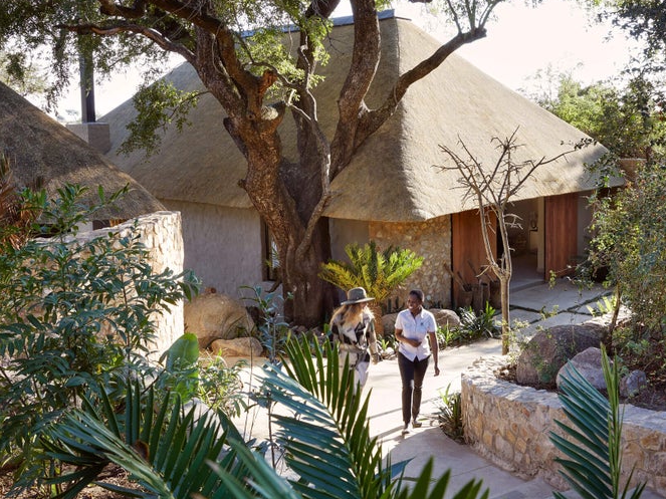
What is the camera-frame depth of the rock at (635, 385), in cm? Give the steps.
Edges: (634, 370), (634, 397)
True size across the line of sight: about 23.1 cm
Apparent size = 397 - 370 = 27 px
Focal length: about 770 px
Depth = focal length * true size / apparent size = 770 * 23.1 / 27 = 658.8 cm
